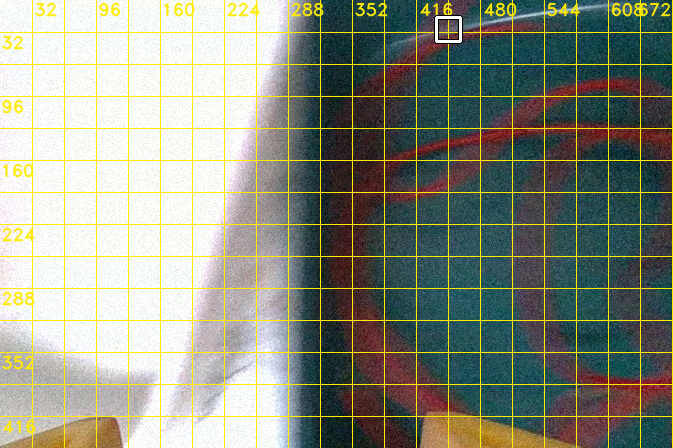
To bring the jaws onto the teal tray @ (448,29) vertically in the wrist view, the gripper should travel 0.046m up.
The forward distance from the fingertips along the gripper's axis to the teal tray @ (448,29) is 0.206m.
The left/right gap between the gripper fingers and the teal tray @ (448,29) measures 0.086m to the right.
